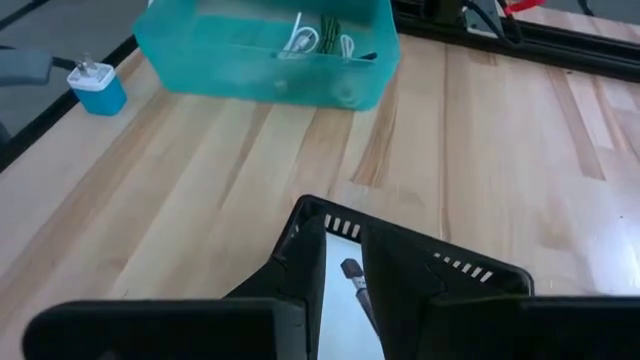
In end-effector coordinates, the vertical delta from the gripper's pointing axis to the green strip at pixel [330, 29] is 8.8 centimetres up.
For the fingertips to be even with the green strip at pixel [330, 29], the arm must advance 37.1 centimetres.
